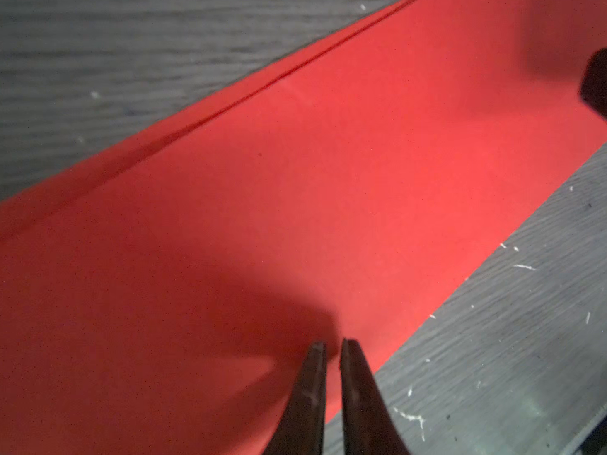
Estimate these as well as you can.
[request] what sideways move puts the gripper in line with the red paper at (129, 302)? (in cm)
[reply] Left by 4.8 cm.
